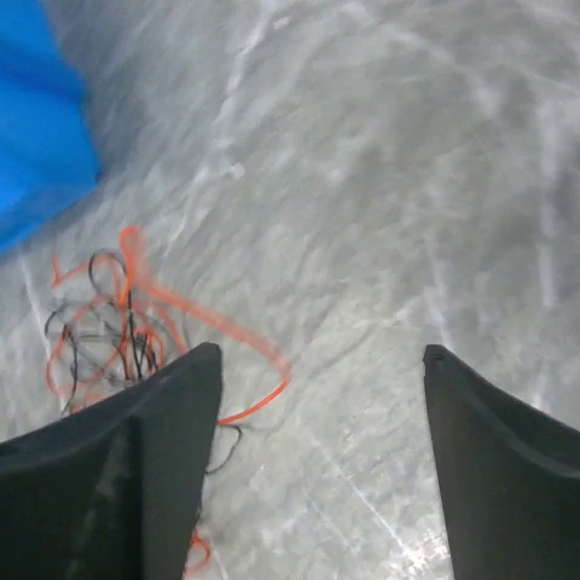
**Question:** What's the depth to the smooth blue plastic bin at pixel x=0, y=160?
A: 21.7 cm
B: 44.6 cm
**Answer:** A

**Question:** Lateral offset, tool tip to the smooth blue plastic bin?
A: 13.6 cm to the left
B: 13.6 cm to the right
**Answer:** A

